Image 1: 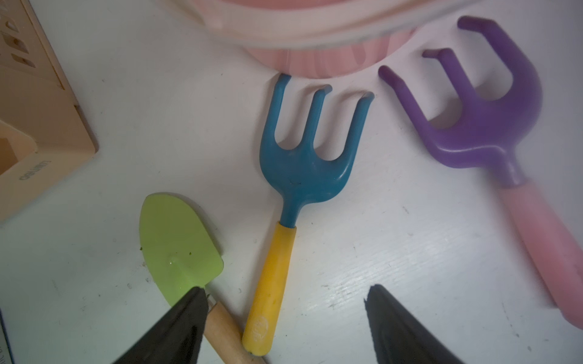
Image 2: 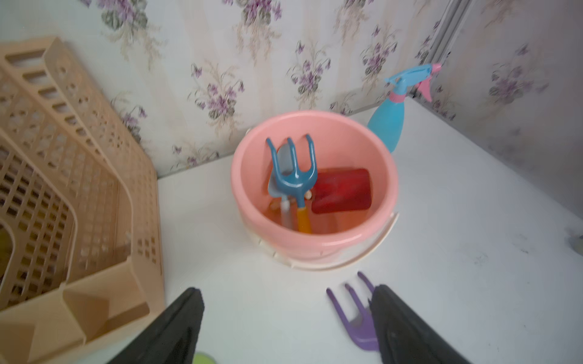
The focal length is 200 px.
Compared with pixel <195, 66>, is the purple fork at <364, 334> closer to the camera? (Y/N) Y
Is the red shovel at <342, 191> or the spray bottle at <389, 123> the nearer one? From the camera's viewpoint, the closer of the red shovel at <342, 191> and the spray bottle at <389, 123> is the red shovel.
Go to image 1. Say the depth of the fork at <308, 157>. The picture puts the fork at <308, 157> at a depth of 5.9 inches.
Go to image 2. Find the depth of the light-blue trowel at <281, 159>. The z-distance from the camera to the light-blue trowel at <281, 159> is 13.1 inches.
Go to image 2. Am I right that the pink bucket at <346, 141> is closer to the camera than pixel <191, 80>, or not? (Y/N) Y
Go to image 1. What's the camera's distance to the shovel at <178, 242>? Looking through the camera, the shovel at <178, 242> is about 7.1 inches away.
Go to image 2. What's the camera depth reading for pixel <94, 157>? In camera coordinates, pixel <94, 157> has a depth of 16.4 inches.
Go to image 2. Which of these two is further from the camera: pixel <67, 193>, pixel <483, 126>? Looking at pixel <67, 193> and pixel <483, 126>, the one further back is pixel <483, 126>.
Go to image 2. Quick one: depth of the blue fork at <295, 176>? Along the camera's viewing axis, the blue fork at <295, 176> is 12.9 inches out.
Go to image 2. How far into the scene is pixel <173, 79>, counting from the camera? From where the picture was taken, pixel <173, 79> is about 15.3 inches away.
